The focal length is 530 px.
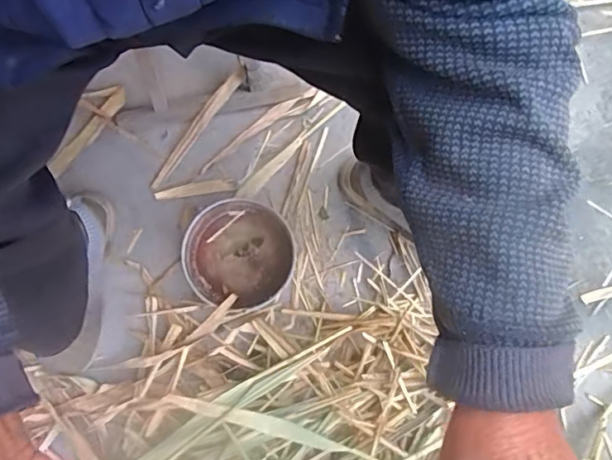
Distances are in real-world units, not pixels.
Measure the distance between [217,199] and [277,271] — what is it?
15.0cm

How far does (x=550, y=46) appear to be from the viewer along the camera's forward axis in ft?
0.93

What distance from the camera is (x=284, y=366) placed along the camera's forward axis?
2.496 ft

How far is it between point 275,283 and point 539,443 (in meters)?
0.54

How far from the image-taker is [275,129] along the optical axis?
876mm

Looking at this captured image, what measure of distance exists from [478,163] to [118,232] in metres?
0.66

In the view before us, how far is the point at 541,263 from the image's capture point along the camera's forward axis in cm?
28.6

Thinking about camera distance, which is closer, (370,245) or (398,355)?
(398,355)

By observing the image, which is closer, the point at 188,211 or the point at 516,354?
the point at 516,354

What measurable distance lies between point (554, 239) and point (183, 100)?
2.314 feet

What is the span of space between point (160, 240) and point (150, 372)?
7.86 inches

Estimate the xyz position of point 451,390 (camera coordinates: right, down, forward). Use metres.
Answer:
(0.081, 0.090, 0.296)

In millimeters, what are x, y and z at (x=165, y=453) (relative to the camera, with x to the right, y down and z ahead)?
(-198, 315, 748)

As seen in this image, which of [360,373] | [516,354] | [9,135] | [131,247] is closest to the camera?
[516,354]

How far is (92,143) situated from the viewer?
845mm

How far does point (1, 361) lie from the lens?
310 mm

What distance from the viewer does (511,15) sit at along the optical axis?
277 millimetres

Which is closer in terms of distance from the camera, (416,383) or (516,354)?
(516,354)

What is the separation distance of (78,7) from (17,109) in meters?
0.20

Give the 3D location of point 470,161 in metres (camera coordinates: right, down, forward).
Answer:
(0.092, -0.038, 0.296)

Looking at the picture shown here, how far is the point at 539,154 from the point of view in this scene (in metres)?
0.29

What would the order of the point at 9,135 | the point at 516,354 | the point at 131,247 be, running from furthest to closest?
1. the point at 131,247
2. the point at 9,135
3. the point at 516,354

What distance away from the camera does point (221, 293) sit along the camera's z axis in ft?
2.60
